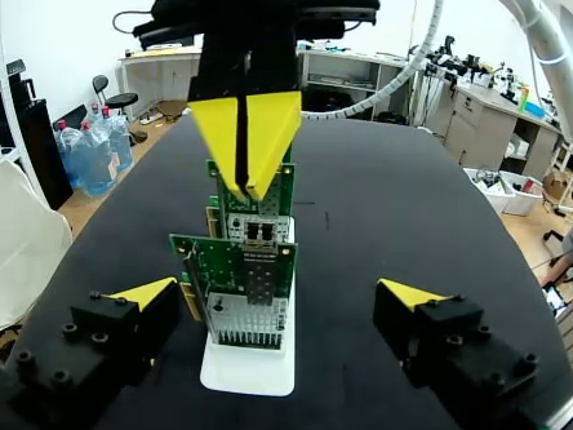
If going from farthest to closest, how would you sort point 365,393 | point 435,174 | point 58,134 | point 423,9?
1. point 423,9
2. point 58,134
3. point 435,174
4. point 365,393

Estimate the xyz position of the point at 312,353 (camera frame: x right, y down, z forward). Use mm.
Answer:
(25, 130, 230)

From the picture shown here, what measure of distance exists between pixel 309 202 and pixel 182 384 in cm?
29.7

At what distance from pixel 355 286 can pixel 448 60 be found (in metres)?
2.152

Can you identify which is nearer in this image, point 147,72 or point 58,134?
point 58,134

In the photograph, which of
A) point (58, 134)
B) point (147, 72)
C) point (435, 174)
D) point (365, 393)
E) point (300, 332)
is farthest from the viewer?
point (147, 72)

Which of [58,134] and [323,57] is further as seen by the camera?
[323,57]

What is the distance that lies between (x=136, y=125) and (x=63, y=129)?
1085mm

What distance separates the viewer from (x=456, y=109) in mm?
1694

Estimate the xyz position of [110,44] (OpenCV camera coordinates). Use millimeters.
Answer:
(-1702, -1591, 1814)

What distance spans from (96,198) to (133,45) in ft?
6.107

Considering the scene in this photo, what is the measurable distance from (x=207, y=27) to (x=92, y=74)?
8.528 feet

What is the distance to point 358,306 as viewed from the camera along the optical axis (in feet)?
0.891

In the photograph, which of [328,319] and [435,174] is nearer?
[328,319]

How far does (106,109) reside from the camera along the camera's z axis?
4.894 ft

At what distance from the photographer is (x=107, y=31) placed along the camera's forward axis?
170.7 cm

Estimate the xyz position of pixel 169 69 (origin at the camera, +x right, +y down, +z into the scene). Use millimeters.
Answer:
(-1414, -1734, 2714)

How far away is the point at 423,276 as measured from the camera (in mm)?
301

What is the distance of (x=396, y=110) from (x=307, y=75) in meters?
1.032

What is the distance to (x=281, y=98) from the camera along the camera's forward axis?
108 mm

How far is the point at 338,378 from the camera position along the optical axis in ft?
0.690

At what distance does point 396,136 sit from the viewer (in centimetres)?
62.8

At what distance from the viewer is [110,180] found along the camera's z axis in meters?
1.568
